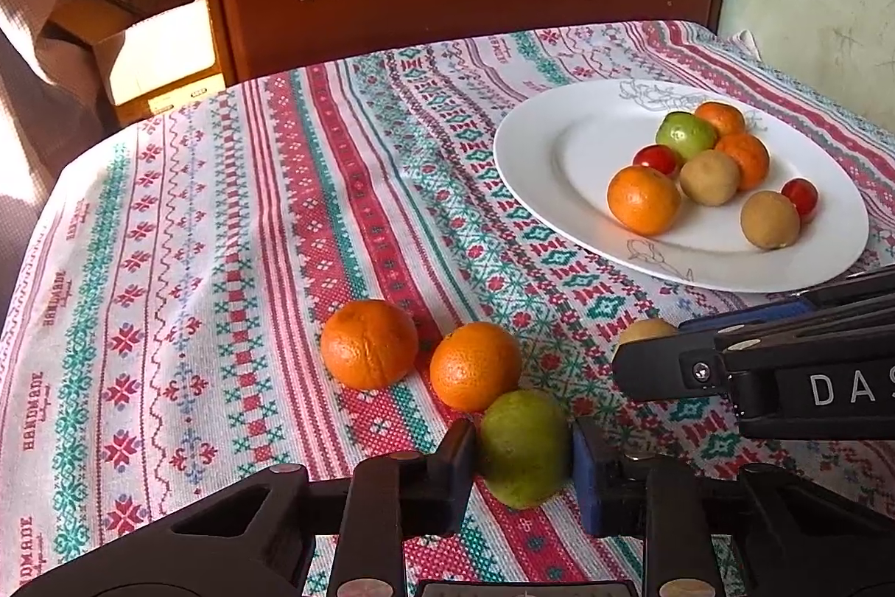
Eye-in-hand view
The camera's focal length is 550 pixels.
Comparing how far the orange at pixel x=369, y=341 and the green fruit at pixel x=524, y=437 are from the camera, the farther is the orange.
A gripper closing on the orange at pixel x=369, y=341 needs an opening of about 3.3cm.
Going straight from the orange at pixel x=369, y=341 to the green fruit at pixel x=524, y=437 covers 6.3cm.
